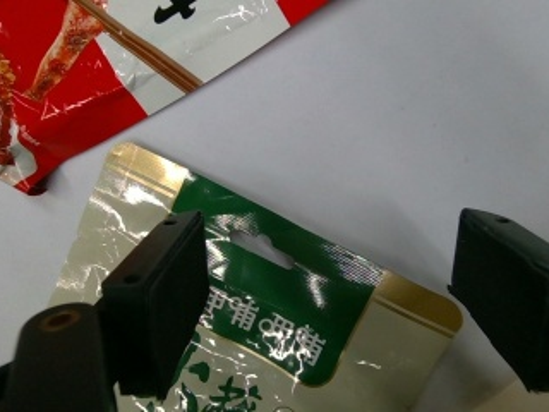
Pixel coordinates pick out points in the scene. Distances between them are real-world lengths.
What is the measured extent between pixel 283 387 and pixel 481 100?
114 mm

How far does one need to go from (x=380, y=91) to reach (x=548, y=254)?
2.94 inches

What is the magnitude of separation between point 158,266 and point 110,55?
9.0cm

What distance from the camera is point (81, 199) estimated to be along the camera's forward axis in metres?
0.14

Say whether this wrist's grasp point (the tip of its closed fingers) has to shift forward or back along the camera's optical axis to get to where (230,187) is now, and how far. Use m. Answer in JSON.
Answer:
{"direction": "forward", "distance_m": 0.020}

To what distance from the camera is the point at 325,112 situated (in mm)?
125

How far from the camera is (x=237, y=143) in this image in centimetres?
13.1

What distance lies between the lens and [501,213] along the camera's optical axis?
0.380ft

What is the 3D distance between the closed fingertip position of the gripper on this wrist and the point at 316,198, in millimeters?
17

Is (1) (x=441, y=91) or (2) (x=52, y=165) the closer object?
(1) (x=441, y=91)

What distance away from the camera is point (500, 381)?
0.12m

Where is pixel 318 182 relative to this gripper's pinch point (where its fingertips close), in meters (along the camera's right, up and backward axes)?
(-0.001, 0.014, -0.014)

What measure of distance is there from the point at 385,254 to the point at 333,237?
0.02m

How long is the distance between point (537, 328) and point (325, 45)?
0.333ft

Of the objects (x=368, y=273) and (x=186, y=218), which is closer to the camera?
(x=186, y=218)

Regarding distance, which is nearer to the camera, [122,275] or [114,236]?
[122,275]

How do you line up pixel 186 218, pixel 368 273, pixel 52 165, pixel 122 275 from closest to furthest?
pixel 122 275, pixel 186 218, pixel 368 273, pixel 52 165

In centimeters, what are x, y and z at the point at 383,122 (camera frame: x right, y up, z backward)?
(3.6, 2.8, -12.2)

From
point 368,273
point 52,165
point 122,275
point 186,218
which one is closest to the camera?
point 122,275

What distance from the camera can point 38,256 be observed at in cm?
14.6

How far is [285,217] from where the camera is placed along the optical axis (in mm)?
128

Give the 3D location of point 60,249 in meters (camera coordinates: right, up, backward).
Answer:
(-0.080, -0.016, -0.144)

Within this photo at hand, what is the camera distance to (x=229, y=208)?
0.415 ft

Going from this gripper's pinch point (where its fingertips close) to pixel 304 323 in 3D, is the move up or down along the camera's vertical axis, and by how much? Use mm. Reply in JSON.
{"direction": "down", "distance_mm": 32}

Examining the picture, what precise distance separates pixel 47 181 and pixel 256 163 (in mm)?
80

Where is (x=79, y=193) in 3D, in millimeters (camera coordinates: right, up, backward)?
(-72, 5, -142)

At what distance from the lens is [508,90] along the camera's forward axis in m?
0.11
